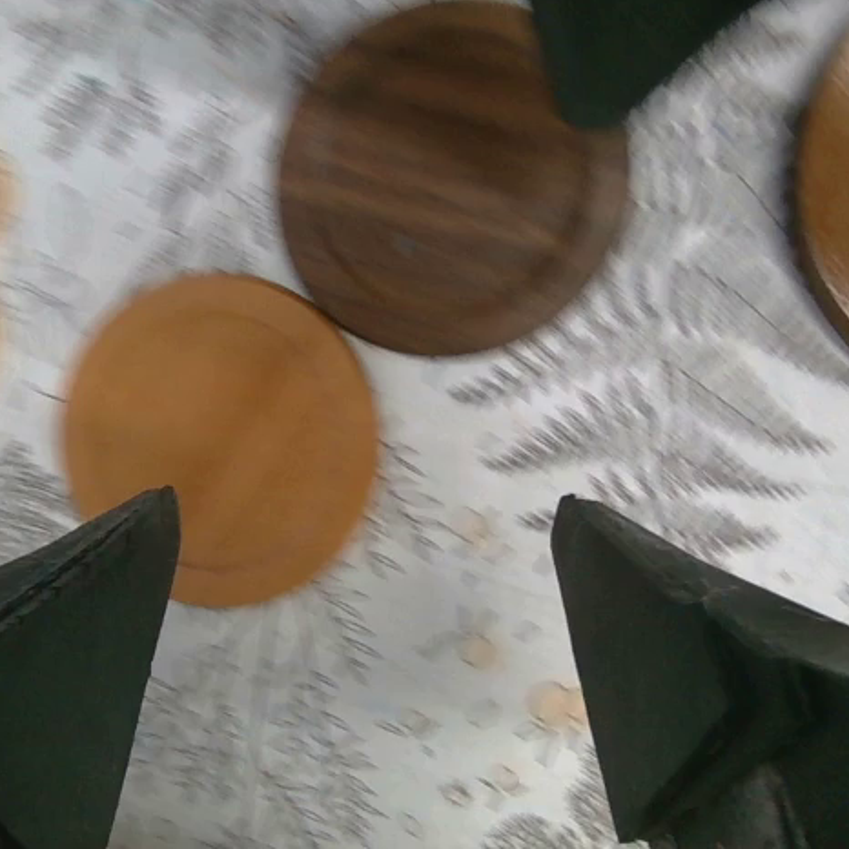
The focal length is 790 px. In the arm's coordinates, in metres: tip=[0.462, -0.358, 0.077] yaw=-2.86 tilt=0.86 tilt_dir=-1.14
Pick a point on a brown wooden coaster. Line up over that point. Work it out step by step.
Brown wooden coaster: pixel (454, 194)
Going straight down, the gripper lands at: (406, 485)
Gap right in the picture ≈ 0.013 m
Gap up in the picture ≈ 0.074 m
Picture right, in the arm's axes = (cos(yaw), sin(yaw)) = (cos(-2.86), sin(-2.86)) = (-0.961, -0.278)
Picture up, in the arm's axes = (-sin(yaw), cos(yaw)) = (0.278, -0.961)
Move = gap right × picture right + gap up × picture up = 0.013 × (-0.961, -0.278) + 0.074 × (0.278, -0.961) = (0.008, -0.075) m
New position = tip + move = (0.462, -0.358) + (0.008, -0.075) = (0.470, -0.433) m
Distance to move = √(0.008² + (-0.075)²) = 0.075 m
Lined up already (within 0.02 m)? 0.075 ≥ 0.02, so no
